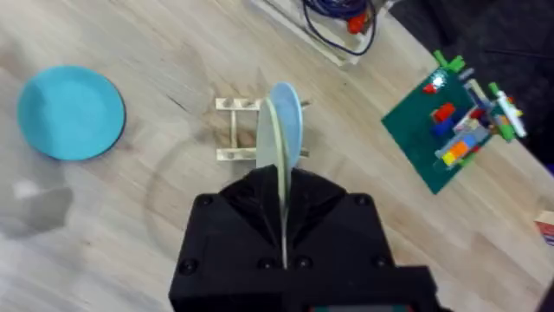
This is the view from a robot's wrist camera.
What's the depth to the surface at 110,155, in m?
0.41m
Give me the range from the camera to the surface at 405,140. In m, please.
0.51m
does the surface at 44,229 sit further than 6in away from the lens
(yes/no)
yes
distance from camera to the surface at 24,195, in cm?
38cm
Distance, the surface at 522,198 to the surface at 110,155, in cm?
69cm
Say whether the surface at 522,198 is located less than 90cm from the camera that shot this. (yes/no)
yes
